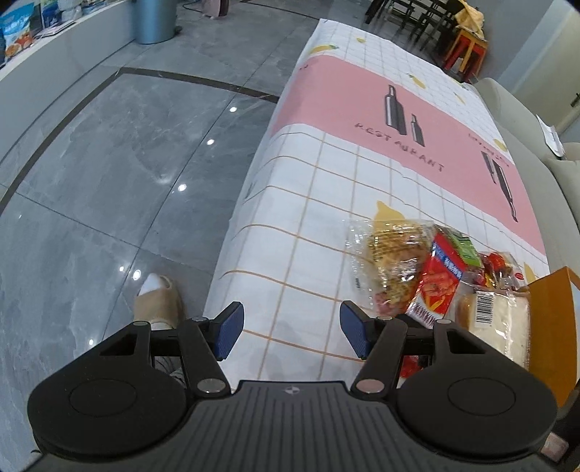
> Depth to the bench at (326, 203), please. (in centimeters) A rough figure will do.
28
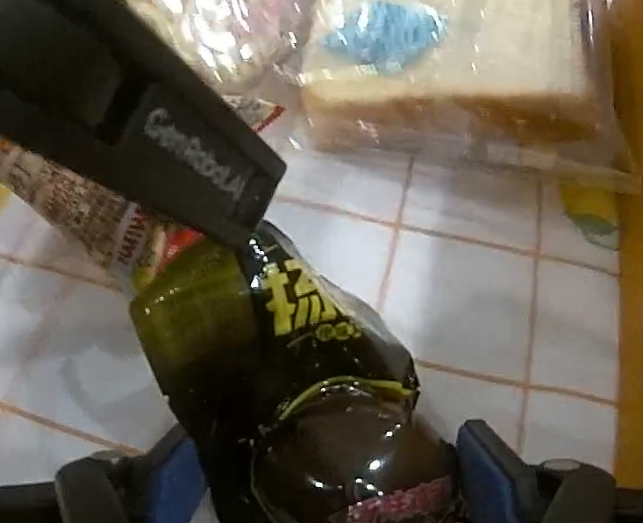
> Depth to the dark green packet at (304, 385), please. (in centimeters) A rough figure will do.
12
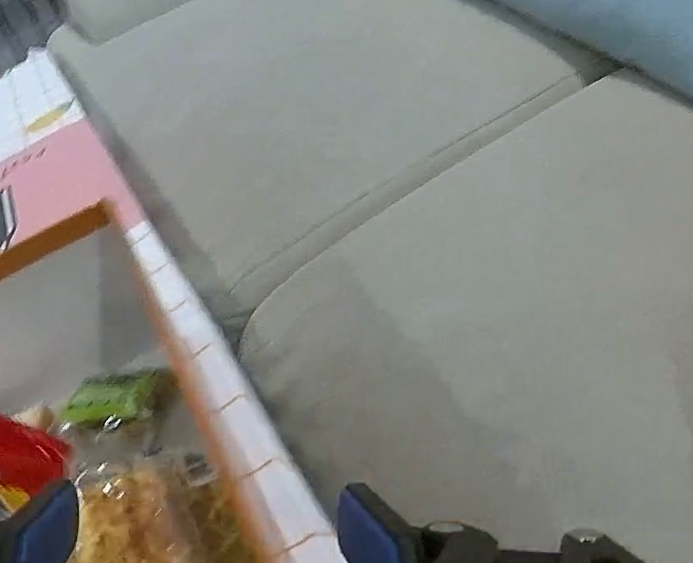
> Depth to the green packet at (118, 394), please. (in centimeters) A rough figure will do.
31
